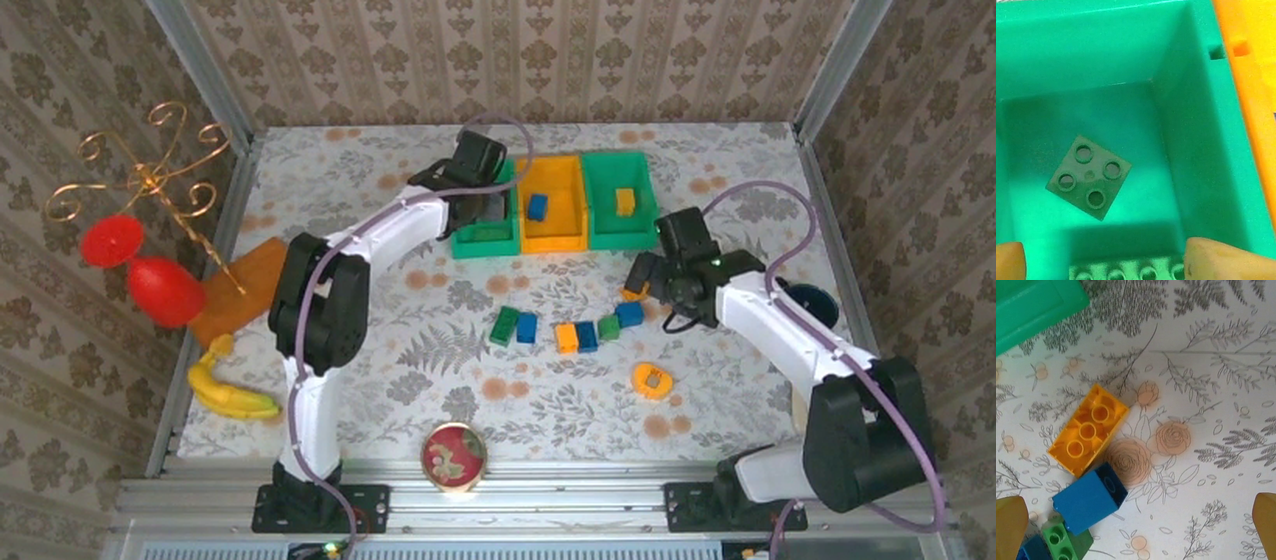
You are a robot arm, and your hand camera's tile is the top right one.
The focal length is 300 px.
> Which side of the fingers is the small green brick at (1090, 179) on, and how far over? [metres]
Estimate: 0.006 metres left.
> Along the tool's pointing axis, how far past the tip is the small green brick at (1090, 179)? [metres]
Close to 0.055 metres.
